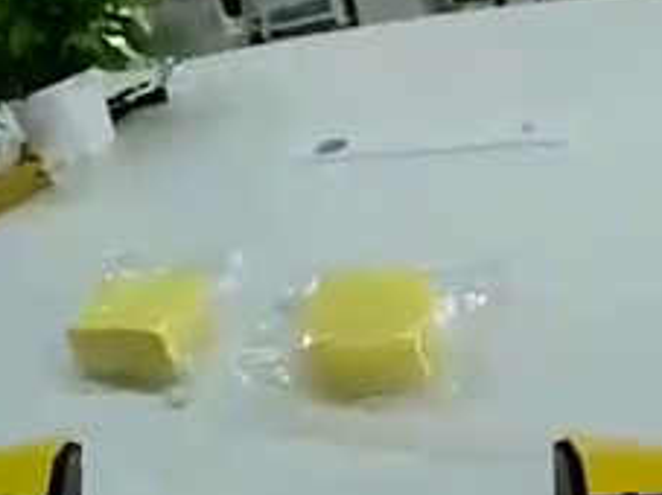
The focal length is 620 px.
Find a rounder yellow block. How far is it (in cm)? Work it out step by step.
Position in the image: (371, 330)
Opposite edges: (301, 334), (438, 334)
Size in pixels = 438 - 301 = 137 px
True size ≈ 7.6 cm
Depth = focal length · true size / size in pixels = 620 · 7.6 / 137 = 34.4 cm
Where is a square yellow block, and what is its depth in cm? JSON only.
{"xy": [144, 327], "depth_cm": 37.6}
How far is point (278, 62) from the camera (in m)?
1.114
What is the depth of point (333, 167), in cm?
62.9
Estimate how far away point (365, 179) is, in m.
0.580
